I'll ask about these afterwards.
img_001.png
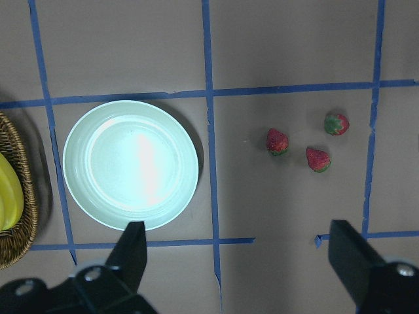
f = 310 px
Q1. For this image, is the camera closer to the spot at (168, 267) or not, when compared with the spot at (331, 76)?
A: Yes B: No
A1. B

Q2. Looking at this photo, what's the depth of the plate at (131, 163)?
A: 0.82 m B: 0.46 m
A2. B

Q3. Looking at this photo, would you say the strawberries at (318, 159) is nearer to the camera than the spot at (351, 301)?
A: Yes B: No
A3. A

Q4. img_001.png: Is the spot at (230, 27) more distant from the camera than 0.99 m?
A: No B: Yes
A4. A

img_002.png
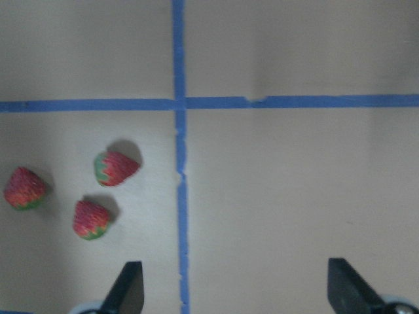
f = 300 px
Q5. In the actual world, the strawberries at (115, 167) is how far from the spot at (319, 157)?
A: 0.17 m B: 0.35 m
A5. A

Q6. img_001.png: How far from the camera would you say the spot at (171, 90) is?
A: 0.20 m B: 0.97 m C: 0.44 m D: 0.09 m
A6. C

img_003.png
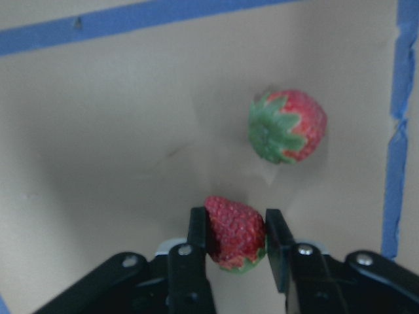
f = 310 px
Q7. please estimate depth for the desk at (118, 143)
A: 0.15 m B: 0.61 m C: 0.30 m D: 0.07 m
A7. A

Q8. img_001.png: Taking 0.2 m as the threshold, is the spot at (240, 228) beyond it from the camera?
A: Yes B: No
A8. A

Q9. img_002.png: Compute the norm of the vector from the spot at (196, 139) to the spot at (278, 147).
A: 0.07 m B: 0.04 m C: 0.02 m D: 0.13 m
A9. A

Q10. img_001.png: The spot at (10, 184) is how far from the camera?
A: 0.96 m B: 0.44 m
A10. B

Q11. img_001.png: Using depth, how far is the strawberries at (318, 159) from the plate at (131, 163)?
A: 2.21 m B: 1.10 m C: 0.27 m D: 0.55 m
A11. C

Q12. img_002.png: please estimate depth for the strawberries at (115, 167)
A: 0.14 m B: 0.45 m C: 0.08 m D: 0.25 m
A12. D

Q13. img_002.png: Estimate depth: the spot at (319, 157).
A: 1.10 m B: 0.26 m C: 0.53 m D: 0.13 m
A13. B

